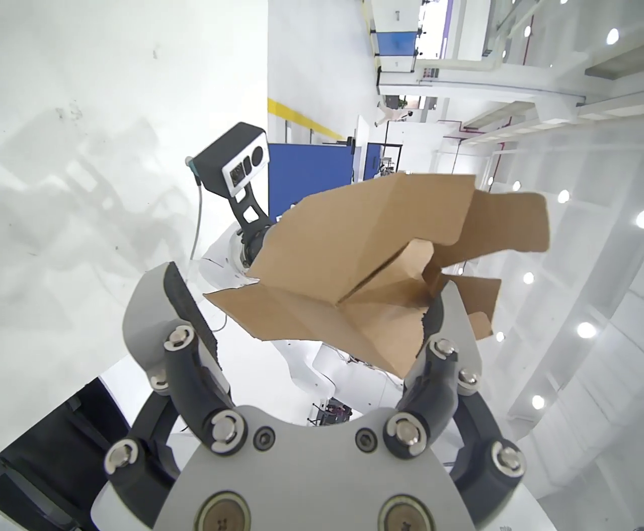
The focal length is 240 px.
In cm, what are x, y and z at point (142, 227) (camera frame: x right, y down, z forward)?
(-22.2, -5.8, 30.5)

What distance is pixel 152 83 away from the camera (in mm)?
276

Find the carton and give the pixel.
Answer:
(352, 261)

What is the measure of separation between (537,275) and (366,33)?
6130mm

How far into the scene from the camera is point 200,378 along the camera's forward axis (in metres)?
0.072

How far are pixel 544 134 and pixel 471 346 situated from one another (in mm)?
8216

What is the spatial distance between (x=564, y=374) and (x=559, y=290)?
1590 millimetres

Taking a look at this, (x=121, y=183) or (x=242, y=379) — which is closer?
(x=121, y=183)

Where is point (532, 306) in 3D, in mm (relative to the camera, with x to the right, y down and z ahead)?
(4773, 742, 5022)

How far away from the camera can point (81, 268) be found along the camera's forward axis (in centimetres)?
24.3

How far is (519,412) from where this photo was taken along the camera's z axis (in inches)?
193.60

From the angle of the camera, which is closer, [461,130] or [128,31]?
[128,31]

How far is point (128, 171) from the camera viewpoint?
274 mm

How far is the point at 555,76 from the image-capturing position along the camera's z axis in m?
4.225

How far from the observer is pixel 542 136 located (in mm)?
5341

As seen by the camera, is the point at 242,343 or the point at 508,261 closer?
the point at 242,343

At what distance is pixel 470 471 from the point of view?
2.37 inches

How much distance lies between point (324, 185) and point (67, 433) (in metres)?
1.179
